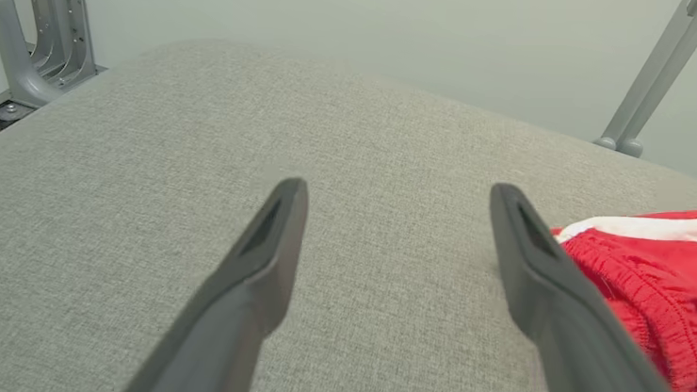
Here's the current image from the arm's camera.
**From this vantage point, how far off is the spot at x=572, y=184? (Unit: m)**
0.365 meters.

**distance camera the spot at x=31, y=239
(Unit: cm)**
25.3 centimeters.

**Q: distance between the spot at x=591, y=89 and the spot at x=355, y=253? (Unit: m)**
0.596 meters.

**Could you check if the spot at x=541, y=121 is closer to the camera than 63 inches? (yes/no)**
Yes.

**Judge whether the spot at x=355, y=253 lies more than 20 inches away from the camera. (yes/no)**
No.

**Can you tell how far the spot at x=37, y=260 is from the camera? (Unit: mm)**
244 millimeters.

